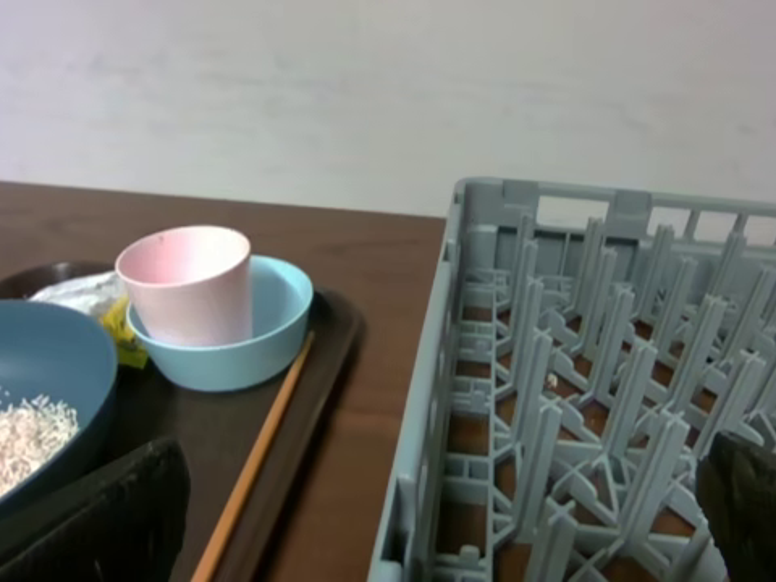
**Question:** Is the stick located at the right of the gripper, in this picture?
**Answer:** No

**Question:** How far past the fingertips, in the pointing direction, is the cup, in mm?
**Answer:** Still 196 mm.

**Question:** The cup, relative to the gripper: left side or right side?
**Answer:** Left, as far as I can tell.

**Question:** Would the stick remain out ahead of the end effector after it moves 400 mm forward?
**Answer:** No

